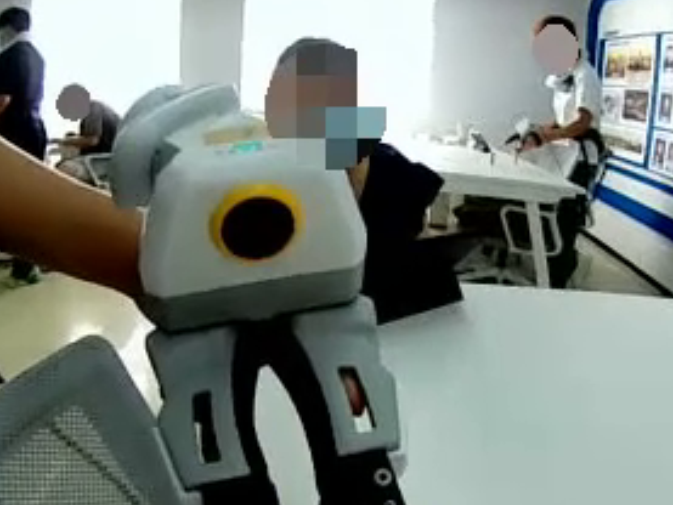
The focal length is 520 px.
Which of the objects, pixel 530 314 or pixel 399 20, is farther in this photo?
pixel 399 20

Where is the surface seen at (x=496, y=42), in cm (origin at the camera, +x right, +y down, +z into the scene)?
(142.0, -194.1, 422.6)

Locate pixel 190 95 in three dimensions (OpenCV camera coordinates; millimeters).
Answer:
(-52, -57, 174)

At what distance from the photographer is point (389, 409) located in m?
0.161

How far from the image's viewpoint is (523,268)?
258.8 cm

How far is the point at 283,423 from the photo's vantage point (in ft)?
1.518

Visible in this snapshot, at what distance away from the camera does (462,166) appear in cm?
242.4

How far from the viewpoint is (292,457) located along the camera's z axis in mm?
416

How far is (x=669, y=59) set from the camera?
2.909 m

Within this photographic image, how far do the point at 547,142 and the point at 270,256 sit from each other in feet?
8.856

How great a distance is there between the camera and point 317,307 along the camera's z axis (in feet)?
0.604

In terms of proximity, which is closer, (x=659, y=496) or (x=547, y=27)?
(x=659, y=496)

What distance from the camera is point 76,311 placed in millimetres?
2444

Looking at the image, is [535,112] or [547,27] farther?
[535,112]

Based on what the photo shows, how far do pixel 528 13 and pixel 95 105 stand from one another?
12.425 feet

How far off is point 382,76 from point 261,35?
1.136 metres

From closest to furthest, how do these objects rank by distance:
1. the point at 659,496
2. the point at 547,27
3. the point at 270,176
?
the point at 270,176, the point at 659,496, the point at 547,27

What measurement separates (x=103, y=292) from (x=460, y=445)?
106.35 inches

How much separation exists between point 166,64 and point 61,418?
473.1cm

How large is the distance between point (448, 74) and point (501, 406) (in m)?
4.287

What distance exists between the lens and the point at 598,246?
3994mm

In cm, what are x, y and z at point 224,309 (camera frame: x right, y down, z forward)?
(-3.8, 1.9, 17.0)

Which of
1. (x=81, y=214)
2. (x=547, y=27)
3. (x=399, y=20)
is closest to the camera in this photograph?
(x=81, y=214)
